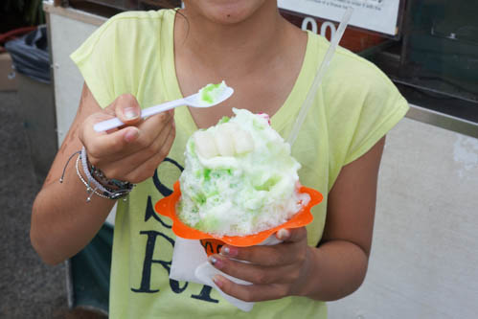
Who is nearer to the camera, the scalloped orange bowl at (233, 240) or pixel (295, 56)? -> scalloped orange bowl at (233, 240)
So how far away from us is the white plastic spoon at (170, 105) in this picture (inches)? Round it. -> 33
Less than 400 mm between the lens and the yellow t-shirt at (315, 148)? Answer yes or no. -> no
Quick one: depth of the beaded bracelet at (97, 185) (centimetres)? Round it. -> 88
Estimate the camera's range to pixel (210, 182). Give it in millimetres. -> 852
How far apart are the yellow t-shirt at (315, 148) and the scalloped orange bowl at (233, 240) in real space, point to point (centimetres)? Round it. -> 20
